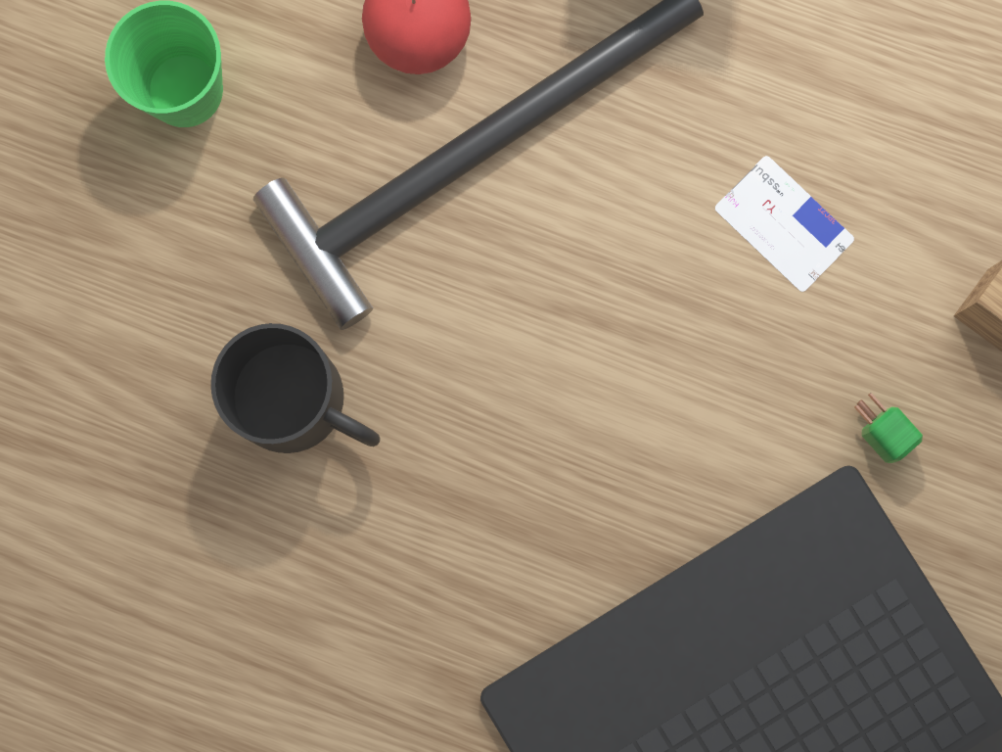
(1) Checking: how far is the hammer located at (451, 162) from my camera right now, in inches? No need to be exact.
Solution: approx. 46 inches
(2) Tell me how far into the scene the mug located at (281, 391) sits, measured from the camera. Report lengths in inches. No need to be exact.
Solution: approx. 46 inches
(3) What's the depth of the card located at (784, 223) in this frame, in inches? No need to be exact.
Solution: approx. 47 inches
